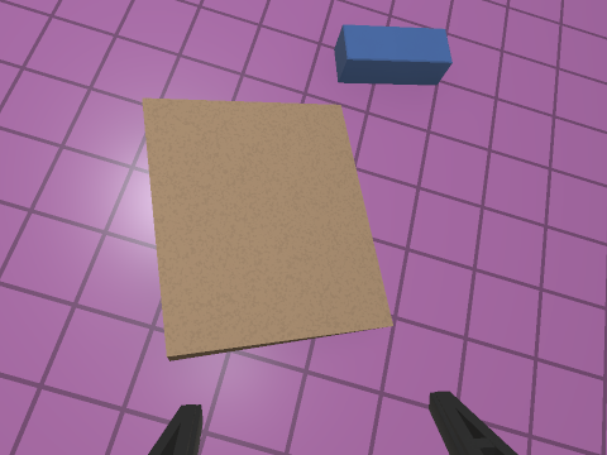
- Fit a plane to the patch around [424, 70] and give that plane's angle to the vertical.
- 0 degrees
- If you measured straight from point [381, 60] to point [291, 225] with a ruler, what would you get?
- 5.2 in
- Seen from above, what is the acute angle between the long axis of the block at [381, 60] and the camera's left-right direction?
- 5 degrees
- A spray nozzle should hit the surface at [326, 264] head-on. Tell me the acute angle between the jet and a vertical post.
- 10 degrees
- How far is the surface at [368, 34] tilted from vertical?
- 90 degrees
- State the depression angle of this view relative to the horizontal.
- 68 degrees
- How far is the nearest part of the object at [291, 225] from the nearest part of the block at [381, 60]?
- 0.7 in
